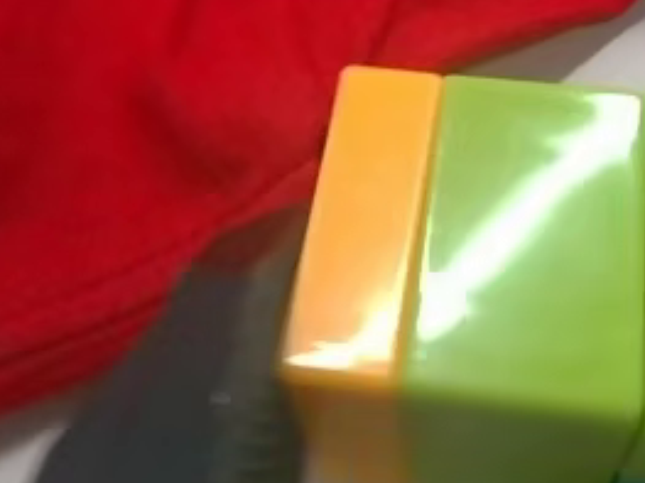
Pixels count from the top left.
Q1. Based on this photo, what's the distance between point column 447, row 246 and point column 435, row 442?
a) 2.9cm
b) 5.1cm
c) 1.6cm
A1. c)

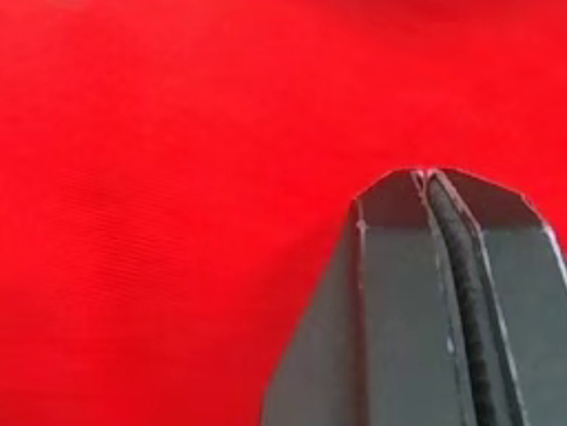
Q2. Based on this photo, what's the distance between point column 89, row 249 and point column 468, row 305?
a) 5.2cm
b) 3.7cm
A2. a)

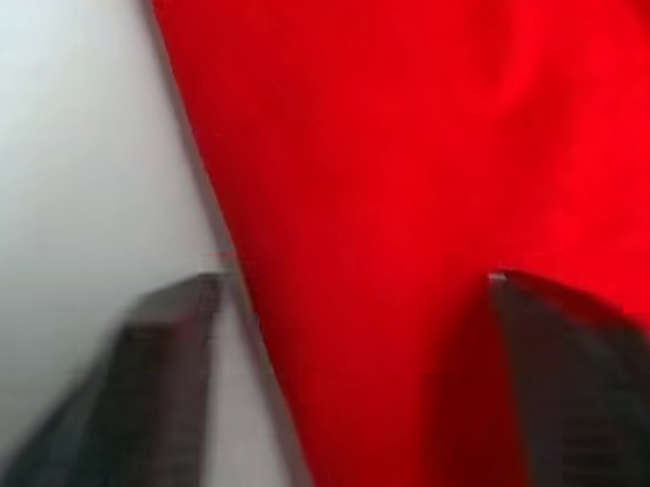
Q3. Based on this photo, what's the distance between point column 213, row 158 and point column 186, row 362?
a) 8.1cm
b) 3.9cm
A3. b)

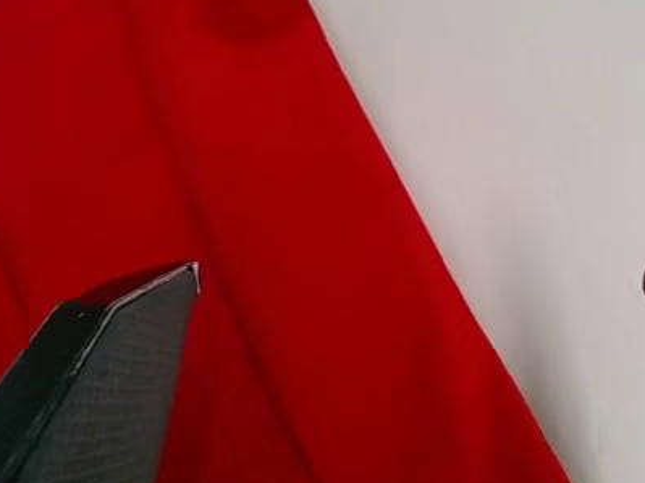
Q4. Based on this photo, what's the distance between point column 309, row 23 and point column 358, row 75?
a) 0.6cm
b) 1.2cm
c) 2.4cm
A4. c)

